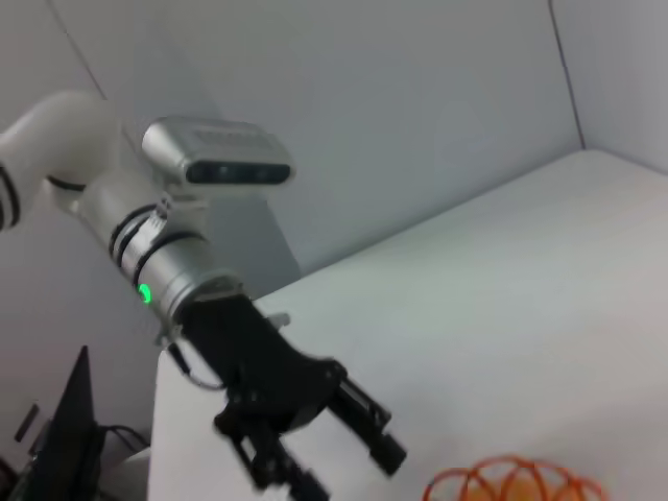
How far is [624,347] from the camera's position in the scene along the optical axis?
1.569 ft

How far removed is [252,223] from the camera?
0.934 m

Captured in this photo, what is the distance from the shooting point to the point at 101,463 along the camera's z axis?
40.07 inches

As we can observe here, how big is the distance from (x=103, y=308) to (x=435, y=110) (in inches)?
26.41

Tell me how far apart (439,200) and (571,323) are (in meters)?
0.297

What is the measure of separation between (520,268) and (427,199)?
19.1 cm

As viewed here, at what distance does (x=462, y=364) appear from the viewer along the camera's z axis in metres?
0.534

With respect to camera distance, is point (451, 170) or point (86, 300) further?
point (86, 300)

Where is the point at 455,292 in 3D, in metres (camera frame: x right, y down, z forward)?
(0.115, 0.041, 0.632)

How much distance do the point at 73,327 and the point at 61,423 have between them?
36.7 centimetres

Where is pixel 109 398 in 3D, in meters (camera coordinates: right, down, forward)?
(-0.419, 0.264, 1.152)

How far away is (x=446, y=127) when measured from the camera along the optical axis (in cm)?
74.4

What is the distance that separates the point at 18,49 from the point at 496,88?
0.548 meters

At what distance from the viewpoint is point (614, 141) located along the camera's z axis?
731 mm

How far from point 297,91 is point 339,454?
38.4cm

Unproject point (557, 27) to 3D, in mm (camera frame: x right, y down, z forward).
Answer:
(244, -253, 718)

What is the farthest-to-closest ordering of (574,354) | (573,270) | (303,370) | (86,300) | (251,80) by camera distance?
(86,300)
(251,80)
(573,270)
(574,354)
(303,370)

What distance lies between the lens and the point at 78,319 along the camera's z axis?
1090mm

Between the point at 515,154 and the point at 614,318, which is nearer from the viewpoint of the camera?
the point at 614,318

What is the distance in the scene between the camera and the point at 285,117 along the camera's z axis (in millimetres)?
695

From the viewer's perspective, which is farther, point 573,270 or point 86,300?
point 86,300

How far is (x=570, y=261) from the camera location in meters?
0.600

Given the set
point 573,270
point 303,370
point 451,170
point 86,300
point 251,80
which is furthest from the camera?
point 86,300
